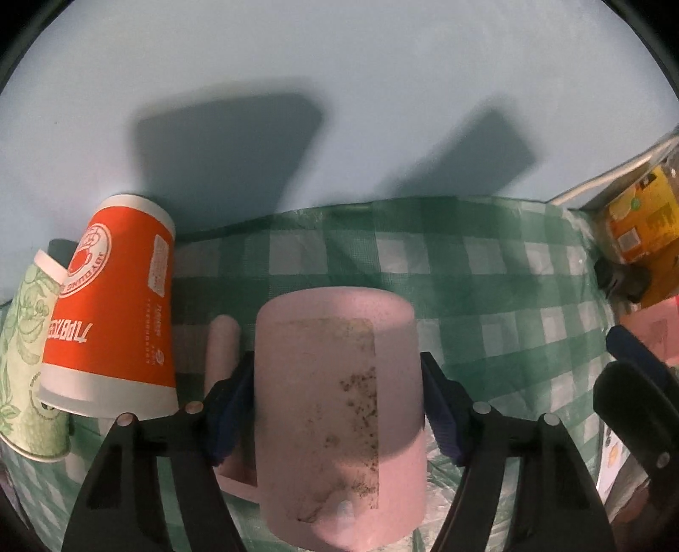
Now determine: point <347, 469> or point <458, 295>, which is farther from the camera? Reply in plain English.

point <458, 295>

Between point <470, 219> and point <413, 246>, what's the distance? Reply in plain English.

About 2.3 inches.

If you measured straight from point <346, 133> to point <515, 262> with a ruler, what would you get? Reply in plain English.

Somewhere around 6.3 inches.

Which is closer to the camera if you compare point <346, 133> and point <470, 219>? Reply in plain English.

Point <346, 133> is nearer.

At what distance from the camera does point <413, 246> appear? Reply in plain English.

About 6.4 inches from the camera.

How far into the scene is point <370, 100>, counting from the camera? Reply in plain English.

I'd say 3.4 inches.

